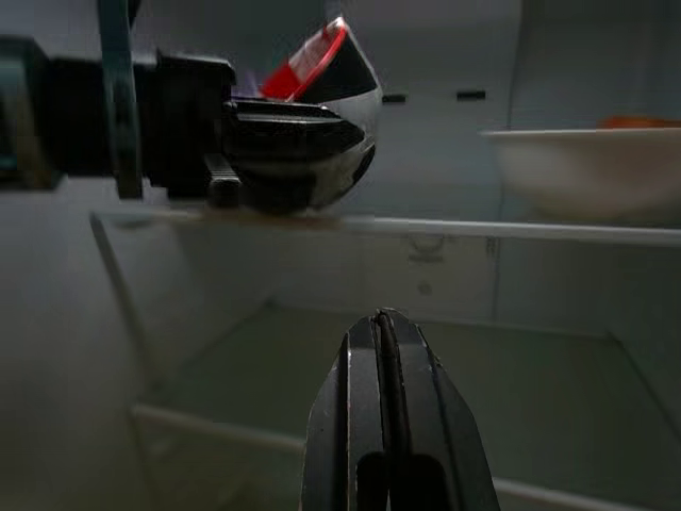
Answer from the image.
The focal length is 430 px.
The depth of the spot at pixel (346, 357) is 0.086 m.
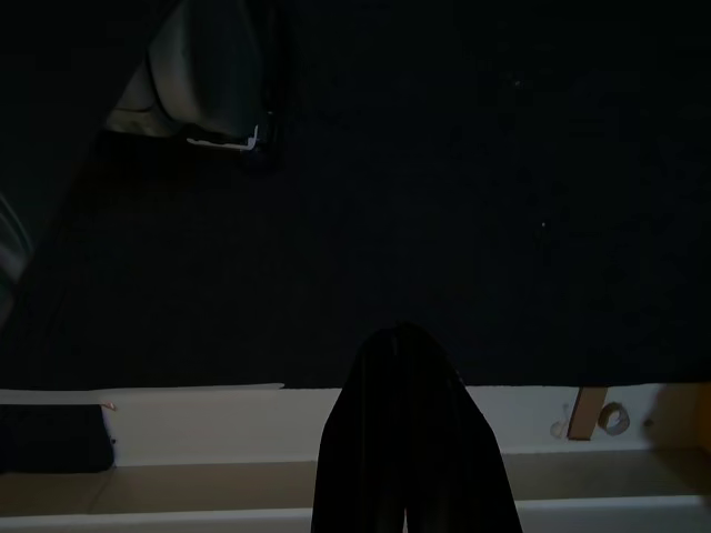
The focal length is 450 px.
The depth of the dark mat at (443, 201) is 0.591 m.
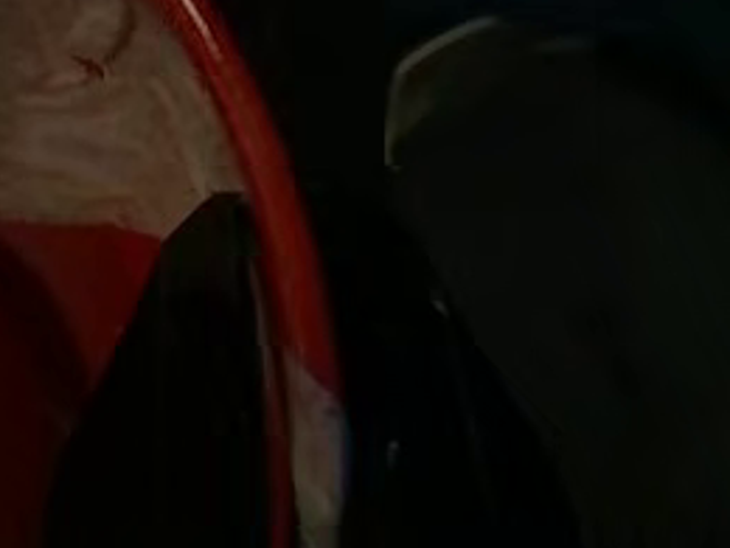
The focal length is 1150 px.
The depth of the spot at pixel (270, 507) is 0.073 m.
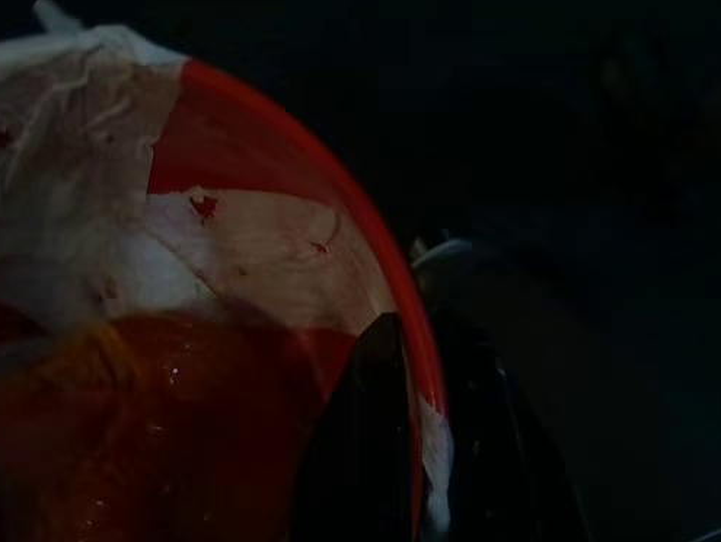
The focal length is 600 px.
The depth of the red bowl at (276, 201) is 0.127 m.
